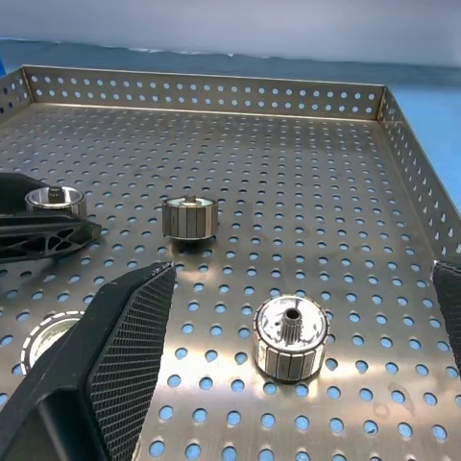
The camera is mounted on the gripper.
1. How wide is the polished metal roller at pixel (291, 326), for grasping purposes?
0.033 m
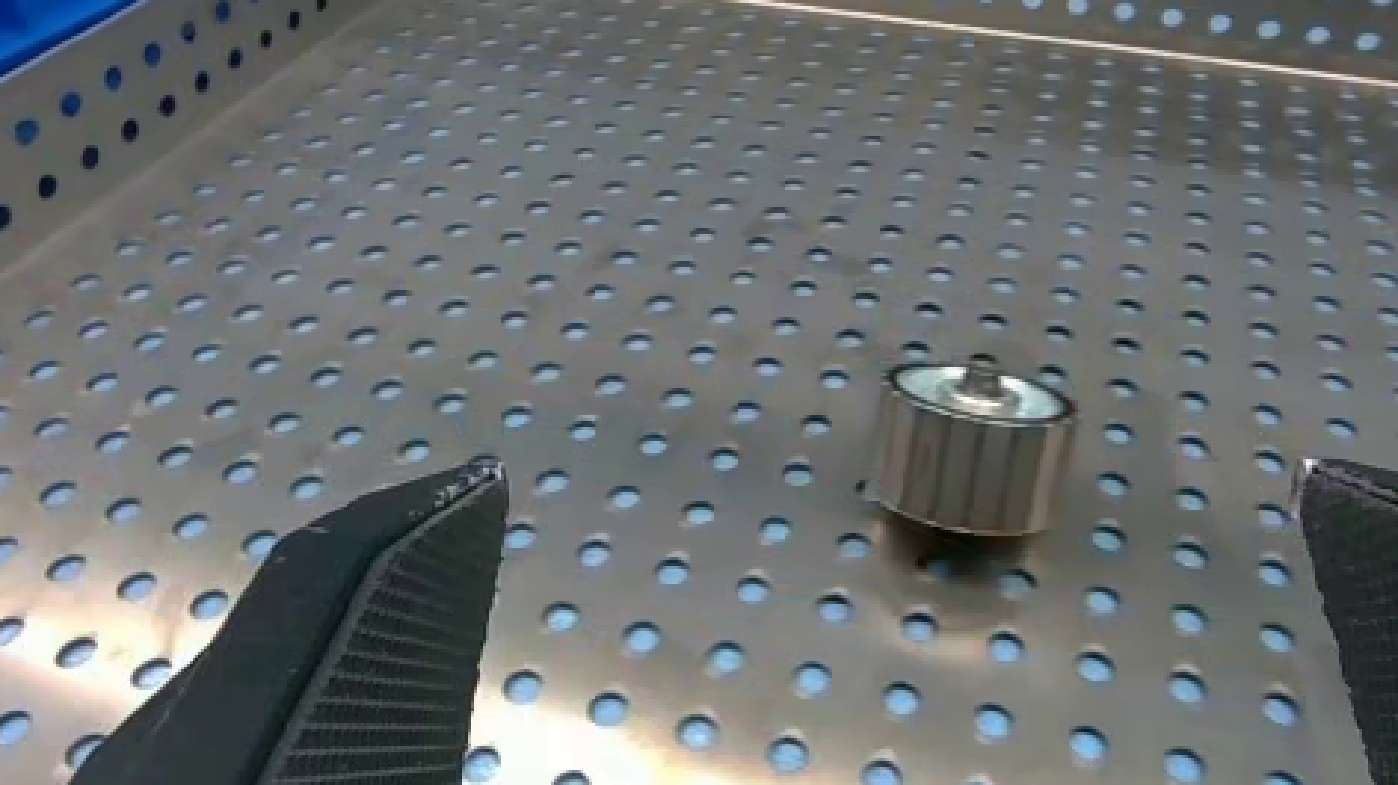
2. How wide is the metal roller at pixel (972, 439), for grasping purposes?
0.034 m
